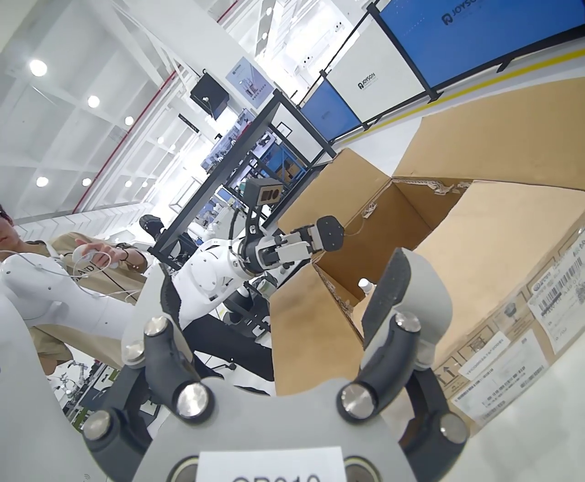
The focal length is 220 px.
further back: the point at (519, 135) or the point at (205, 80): point at (205, 80)
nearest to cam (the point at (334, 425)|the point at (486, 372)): point at (334, 425)
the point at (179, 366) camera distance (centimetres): 6.6
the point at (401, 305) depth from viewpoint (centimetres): 7.5
